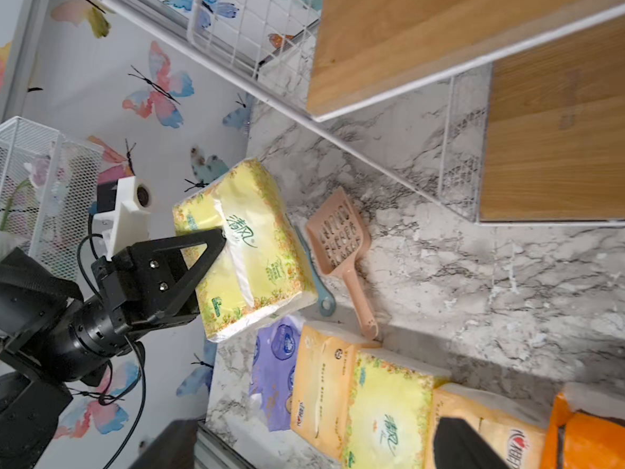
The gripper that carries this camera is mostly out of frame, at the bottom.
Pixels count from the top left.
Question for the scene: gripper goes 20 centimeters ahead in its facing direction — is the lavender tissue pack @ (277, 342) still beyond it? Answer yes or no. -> yes
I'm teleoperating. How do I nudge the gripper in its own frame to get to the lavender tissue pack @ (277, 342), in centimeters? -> 4.3 centimeters left / 25.4 centimeters down / 32.4 centimeters forward.
